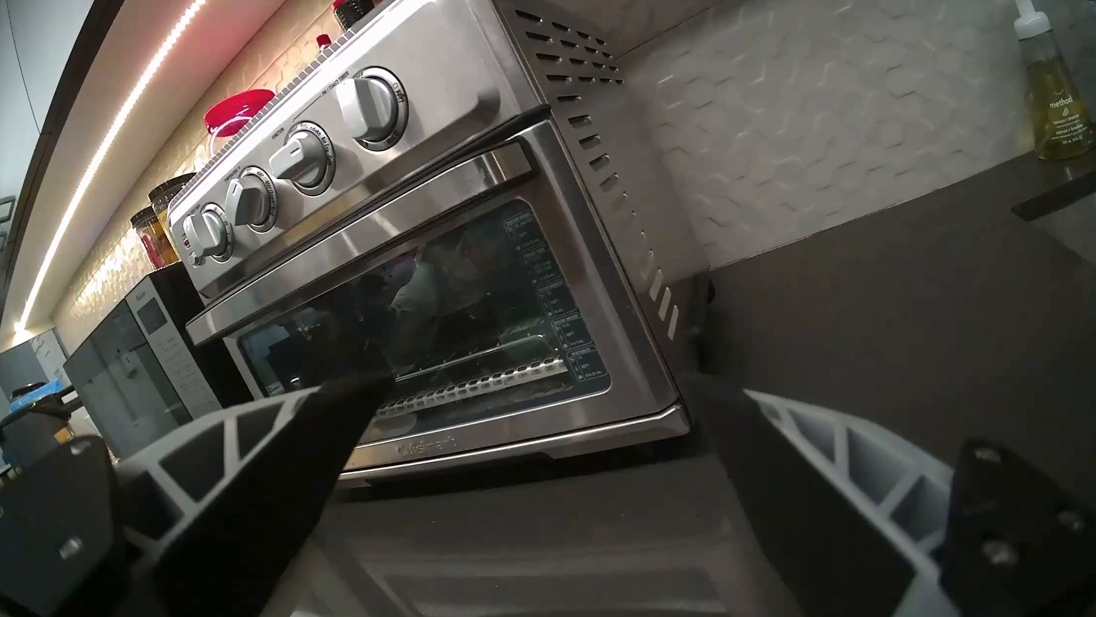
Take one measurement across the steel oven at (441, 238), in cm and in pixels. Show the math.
Real size ≈ 31.8 cm
Edges: (304, 91), (632, 441)
Size in the image = √((632 - 304)² + (441 - 91)²) = 480 px
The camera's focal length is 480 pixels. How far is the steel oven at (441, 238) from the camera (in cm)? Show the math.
Distance = focal length · real size / size in the image = 480 · 31.8 / 480 = 31.8 cm
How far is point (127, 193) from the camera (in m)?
1.099
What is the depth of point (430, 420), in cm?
36.7
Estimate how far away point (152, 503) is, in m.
0.060
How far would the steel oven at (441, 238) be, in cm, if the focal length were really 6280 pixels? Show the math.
Distance = focal length · real size / size in the image = 6280 · 31.8 / 480 = 416.1 cm
